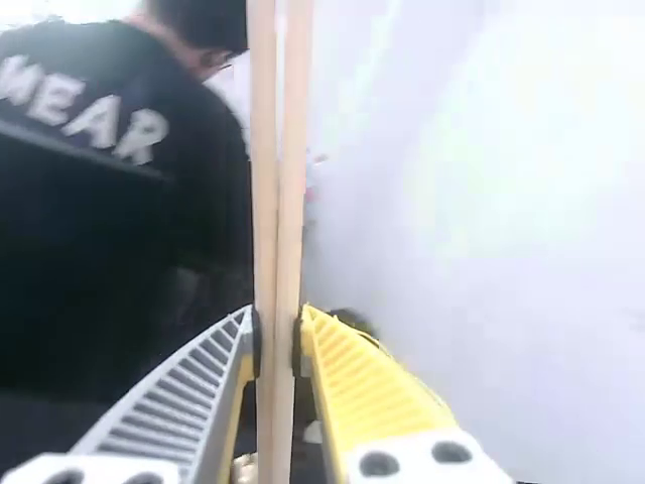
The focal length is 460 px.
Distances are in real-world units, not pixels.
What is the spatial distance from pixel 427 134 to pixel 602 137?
38.6 centimetres

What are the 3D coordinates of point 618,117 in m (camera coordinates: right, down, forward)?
(0.459, -0.177, 0.686)

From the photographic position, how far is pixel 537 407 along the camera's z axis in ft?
2.476

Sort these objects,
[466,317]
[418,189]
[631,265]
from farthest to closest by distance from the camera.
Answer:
[418,189] → [466,317] → [631,265]

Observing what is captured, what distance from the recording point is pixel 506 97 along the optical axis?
2.839ft

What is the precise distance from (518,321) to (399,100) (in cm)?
59.4

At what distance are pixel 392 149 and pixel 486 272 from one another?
406mm

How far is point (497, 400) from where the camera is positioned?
2.691ft

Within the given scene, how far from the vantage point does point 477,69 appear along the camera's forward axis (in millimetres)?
930

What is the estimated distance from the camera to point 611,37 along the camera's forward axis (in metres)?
0.700

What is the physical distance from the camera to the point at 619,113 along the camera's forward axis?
0.686 meters

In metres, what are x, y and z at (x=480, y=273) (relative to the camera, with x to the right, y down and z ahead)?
(0.326, 0.073, 0.887)

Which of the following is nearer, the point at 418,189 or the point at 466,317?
the point at 466,317

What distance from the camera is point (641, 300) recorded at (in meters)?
0.644

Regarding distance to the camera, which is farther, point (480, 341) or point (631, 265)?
point (480, 341)

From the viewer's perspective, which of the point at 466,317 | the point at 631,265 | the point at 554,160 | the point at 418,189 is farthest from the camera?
the point at 418,189

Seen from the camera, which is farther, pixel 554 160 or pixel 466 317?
pixel 466 317

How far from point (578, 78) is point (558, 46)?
0.242ft

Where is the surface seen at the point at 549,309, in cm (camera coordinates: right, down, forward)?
(39.4, 12.1, 76.1)

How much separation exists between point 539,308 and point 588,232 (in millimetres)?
147

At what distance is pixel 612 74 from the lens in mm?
695

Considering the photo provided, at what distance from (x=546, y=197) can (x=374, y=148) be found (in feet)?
1.641

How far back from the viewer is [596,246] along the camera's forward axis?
2.313 feet
